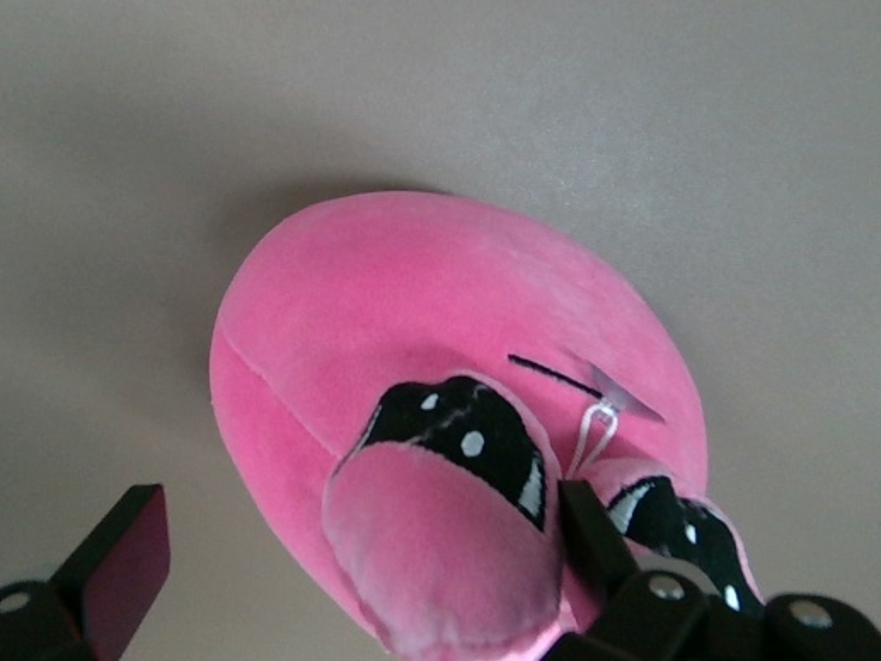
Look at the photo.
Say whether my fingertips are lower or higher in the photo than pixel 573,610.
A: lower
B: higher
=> B
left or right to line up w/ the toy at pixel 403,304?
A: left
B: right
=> B
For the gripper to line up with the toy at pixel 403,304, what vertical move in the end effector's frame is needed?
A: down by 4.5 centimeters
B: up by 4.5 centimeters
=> B
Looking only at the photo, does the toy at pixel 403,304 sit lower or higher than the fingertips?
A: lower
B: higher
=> B
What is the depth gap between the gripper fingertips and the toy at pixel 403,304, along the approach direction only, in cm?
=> 1.8 centimeters
